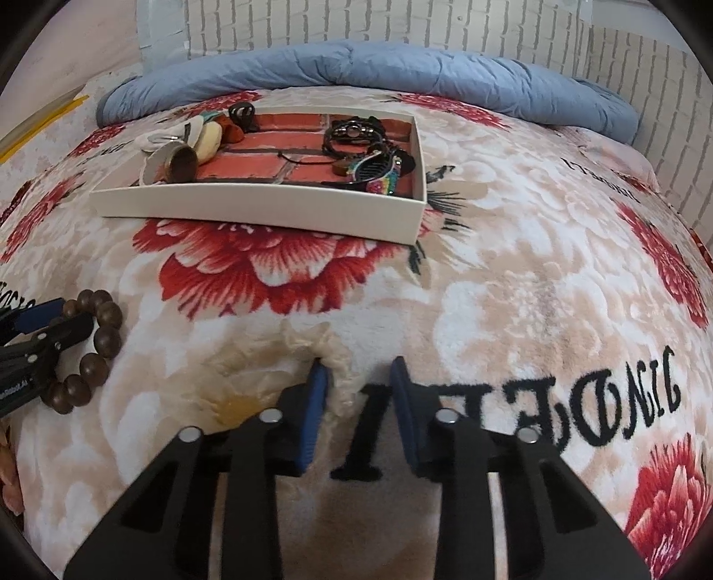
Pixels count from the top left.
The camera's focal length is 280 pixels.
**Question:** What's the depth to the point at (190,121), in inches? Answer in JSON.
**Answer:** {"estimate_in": 8.5}

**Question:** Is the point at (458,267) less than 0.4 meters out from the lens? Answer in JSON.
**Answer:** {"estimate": true}

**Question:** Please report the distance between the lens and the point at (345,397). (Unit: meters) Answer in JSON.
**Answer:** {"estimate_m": 0.112}

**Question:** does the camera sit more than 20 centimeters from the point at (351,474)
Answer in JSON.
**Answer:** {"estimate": false}

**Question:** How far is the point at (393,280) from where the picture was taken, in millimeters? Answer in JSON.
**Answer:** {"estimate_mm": 161}

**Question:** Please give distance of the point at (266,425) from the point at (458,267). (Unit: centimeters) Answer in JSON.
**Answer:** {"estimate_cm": 14.7}

